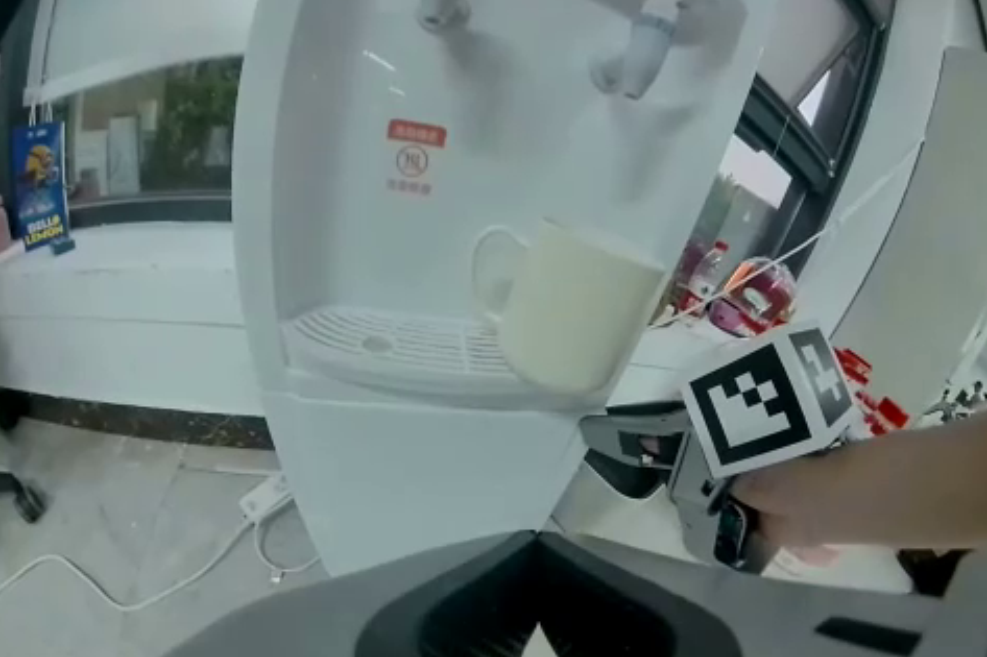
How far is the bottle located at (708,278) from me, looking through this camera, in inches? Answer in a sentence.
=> The estimated depth of the bottle located at (708,278) from the camera is 28.0 inches.
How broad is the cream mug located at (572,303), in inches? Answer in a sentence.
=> Edge to edge, the cream mug located at (572,303) spans 4.3 inches.
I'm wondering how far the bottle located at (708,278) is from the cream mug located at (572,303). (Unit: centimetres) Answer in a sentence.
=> A string stretched from the cream mug located at (572,303) to the bottle located at (708,278) would measure 71.7 centimetres.
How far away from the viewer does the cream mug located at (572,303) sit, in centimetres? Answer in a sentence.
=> The cream mug located at (572,303) sits 15.9 centimetres from the camera.
